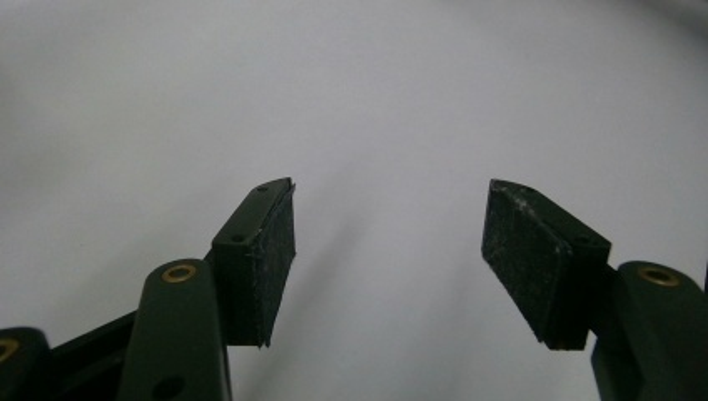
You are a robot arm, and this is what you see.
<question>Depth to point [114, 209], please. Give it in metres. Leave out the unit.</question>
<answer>0.146</answer>
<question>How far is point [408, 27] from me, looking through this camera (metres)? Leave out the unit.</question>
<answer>0.222</answer>
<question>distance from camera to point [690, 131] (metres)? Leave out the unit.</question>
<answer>0.240</answer>
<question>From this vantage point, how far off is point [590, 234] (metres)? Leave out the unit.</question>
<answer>0.074</answer>
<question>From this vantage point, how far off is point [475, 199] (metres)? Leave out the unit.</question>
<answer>0.185</answer>
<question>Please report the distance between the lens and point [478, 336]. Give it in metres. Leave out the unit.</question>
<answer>0.158</answer>
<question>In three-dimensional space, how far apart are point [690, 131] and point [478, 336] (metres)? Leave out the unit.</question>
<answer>0.217</answer>
